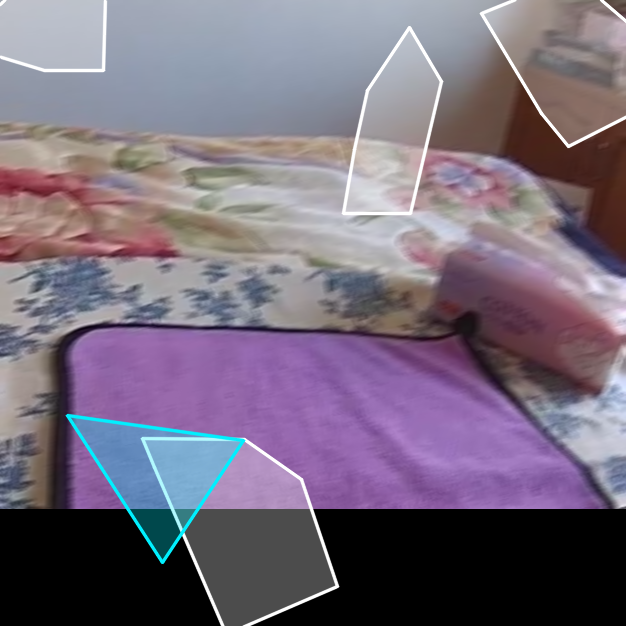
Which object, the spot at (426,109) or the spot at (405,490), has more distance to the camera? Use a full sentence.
Of the spot at (426,109) and the spot at (405,490), the one with the larger depth is the spot at (426,109).
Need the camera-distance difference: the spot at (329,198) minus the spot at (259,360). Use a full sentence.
Relative to the camera, the spot at (329,198) is deeper than the spot at (259,360) by 42.3 cm.
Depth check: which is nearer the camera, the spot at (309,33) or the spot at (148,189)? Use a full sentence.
Of the spot at (309,33) and the spot at (148,189), the one in front from the camera's view is the spot at (148,189).
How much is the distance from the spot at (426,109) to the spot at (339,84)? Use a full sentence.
A straight line from the spot at (426,109) to the spot at (339,84) would be 26.6 cm long.
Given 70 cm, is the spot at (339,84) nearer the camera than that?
No
